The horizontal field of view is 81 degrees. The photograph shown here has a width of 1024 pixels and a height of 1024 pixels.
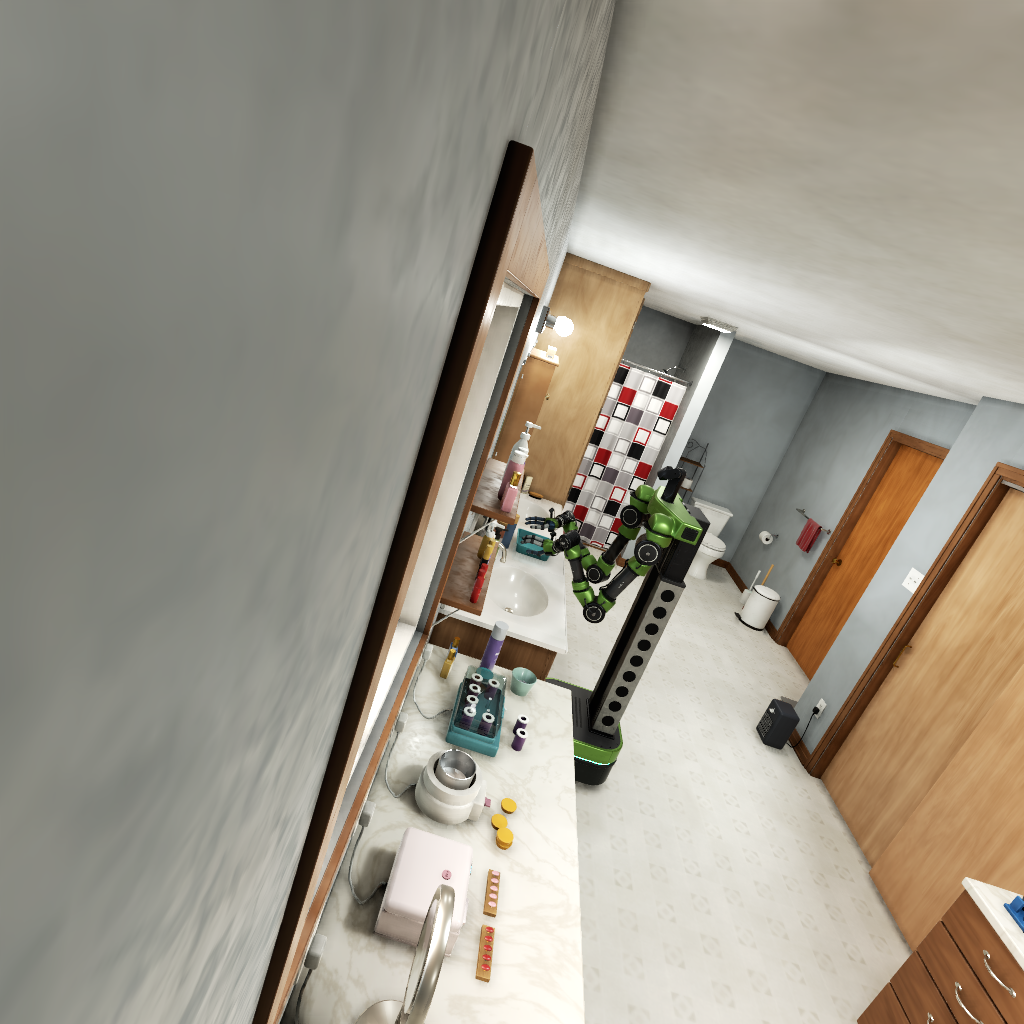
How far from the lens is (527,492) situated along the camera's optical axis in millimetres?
4186

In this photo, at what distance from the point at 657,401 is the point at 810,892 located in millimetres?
4073

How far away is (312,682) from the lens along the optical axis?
0.933 feet

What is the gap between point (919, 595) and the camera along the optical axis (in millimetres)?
3342

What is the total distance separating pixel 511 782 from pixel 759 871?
186.9cm

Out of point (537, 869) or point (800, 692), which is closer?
point (537, 869)

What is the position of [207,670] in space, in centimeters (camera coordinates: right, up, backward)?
(-7.5, -3.9, -14.6)

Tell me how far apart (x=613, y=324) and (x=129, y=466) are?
13.057 ft

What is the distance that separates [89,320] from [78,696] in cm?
6.1

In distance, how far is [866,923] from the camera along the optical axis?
9.140 feet

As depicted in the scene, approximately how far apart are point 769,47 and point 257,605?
857mm

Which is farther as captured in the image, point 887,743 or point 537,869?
point 887,743

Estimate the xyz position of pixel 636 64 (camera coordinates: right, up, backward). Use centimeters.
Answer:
(17.9, 64.2, -85.3)

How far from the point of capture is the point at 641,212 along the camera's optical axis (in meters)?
1.813

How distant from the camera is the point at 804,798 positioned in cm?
350.6

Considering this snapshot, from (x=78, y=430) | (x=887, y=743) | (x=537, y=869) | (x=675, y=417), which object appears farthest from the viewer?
(x=675, y=417)

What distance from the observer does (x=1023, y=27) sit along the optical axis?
0.521 m

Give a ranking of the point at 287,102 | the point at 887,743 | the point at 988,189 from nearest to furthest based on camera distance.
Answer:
the point at 287,102 < the point at 988,189 < the point at 887,743

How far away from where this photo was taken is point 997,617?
2901mm

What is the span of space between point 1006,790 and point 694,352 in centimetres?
439.2

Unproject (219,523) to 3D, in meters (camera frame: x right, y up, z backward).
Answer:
(-0.061, -0.002, -0.124)

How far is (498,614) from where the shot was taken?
2498 mm
